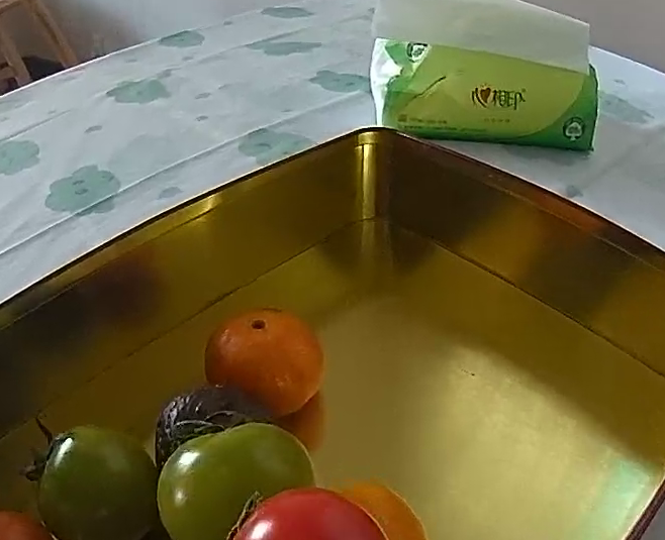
Measured from the camera, point <211, 473> is 13 centimetres away.
The camera sees point <478, 1> at a depth of 35 centimetres.
Point <491, 537> has a depth from the camera of 16 centimetres.
With point <51, 520> set to zero depth, point <257, 166> sits at 21 centimetres.
The 3D distance between point <491, 537> and point <451, 403> comes to 5 centimetres.
Measured point to point, point <211, 473> and point <51, 520> are 6 centimetres apart.
The distance from the camera to point <451, 403> is 21 centimetres.
Measured from the camera, point <444, 479> is 18 centimetres away.
